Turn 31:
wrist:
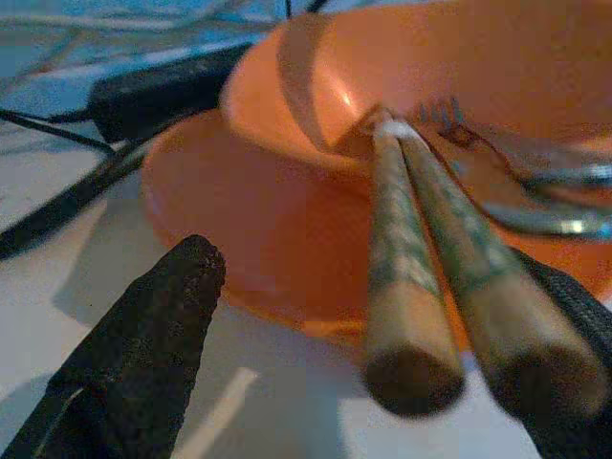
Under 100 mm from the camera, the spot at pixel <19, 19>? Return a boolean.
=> False
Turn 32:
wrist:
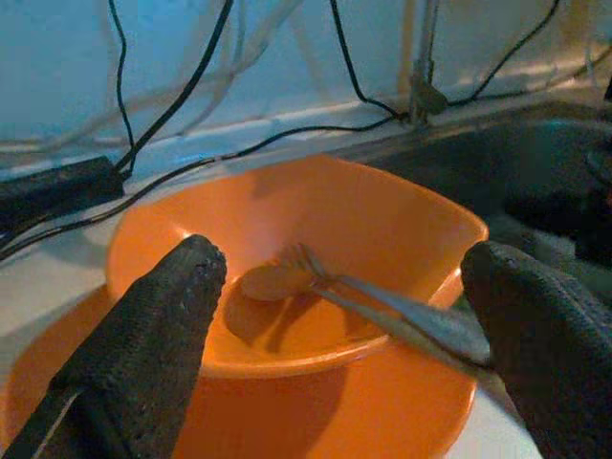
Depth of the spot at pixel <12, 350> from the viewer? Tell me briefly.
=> 242 mm from the camera.
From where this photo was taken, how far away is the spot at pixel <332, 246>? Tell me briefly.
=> I'd say 285 mm.
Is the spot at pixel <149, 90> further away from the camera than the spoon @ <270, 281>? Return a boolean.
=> True
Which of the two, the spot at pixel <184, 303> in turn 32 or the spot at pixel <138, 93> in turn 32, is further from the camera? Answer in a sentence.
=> The spot at pixel <138, 93> in turn 32 is the more distant one.
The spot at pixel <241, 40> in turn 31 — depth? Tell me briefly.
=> About 310 mm from the camera.
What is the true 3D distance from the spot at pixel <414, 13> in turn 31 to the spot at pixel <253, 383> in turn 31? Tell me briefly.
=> Best guess: 210 mm.
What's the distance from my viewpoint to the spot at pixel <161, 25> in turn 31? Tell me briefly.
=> 292 mm, roughly.
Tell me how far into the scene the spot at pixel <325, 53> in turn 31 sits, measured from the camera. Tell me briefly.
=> Close to 215 mm.
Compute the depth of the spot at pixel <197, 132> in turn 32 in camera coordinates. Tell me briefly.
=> Close to 469 mm.
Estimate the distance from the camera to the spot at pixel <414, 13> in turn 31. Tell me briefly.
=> Maybe 217 mm.
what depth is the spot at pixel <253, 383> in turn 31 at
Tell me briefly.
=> Looks like 129 mm.
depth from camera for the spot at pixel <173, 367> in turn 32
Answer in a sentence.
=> The spot at pixel <173, 367> in turn 32 sits about 70 mm away.
